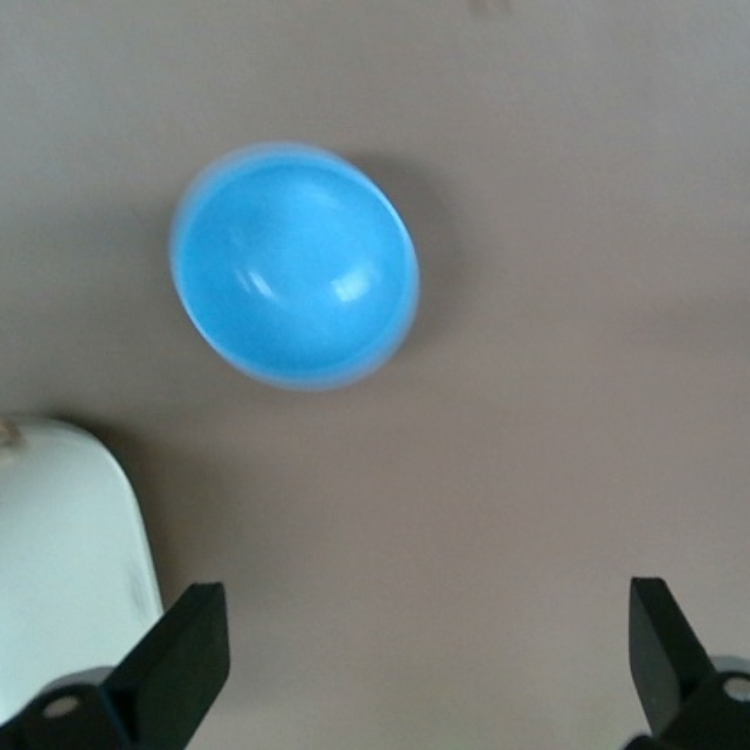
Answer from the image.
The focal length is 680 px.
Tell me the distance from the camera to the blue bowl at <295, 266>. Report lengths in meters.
0.42 m

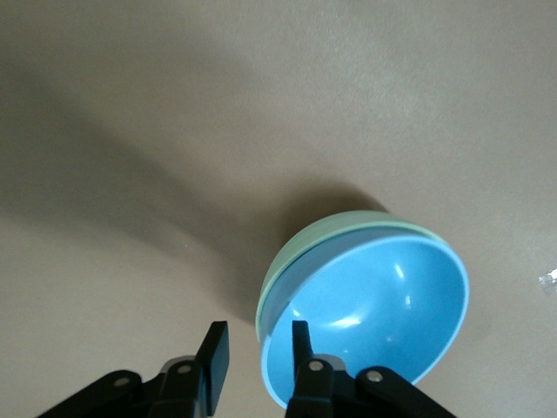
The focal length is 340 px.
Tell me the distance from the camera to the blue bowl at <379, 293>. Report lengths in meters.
0.25 m

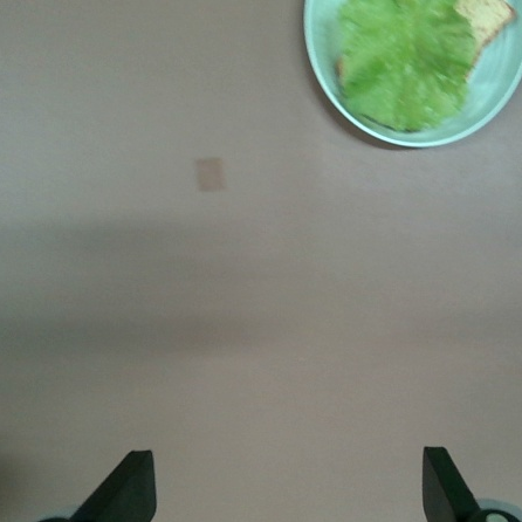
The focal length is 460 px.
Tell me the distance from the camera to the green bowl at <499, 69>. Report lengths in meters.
0.40 m

